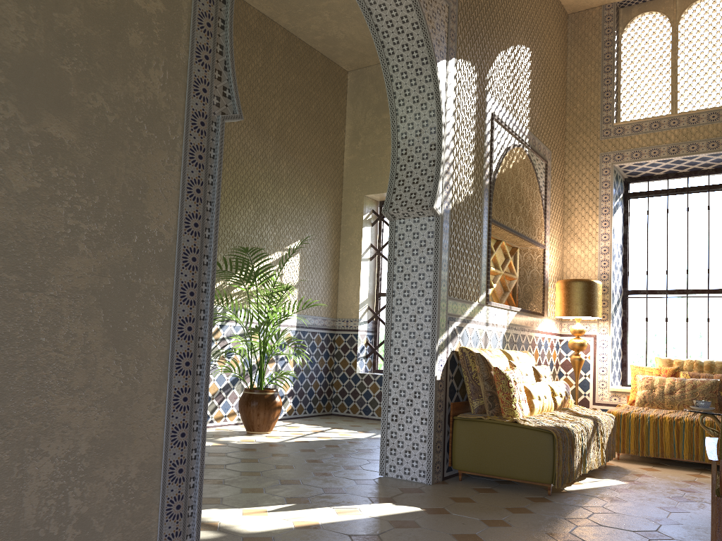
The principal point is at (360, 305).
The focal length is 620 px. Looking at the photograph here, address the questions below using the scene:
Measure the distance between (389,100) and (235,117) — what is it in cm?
353

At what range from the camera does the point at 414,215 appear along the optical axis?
7.43 meters

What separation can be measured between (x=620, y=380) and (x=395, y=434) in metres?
6.04

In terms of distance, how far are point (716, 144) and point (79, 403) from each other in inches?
412

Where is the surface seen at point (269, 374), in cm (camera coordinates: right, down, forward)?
(-181, 137, 1235)

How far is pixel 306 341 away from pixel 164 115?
9.47 meters

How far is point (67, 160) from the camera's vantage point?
3503mm

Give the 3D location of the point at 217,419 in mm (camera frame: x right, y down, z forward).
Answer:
(-2576, 2051, 11206)

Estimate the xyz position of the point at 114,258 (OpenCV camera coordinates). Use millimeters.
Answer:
(-1481, -284, 3751)

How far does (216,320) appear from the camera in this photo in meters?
11.0

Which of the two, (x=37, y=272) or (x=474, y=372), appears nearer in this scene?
(x=37, y=272)

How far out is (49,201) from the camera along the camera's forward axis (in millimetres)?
3414

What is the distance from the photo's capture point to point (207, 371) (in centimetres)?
430

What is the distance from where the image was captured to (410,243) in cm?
749

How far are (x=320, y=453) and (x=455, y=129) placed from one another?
188 inches

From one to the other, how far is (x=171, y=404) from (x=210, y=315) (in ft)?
2.16

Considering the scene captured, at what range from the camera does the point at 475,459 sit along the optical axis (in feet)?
23.6

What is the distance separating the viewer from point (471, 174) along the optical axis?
26.5 feet

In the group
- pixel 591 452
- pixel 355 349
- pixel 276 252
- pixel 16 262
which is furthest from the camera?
pixel 355 349

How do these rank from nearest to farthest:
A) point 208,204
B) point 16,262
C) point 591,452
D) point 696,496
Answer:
point 16,262, point 208,204, point 696,496, point 591,452

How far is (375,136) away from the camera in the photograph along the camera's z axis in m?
14.0

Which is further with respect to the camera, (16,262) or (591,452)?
(591,452)

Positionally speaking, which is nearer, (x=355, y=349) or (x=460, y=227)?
(x=460, y=227)
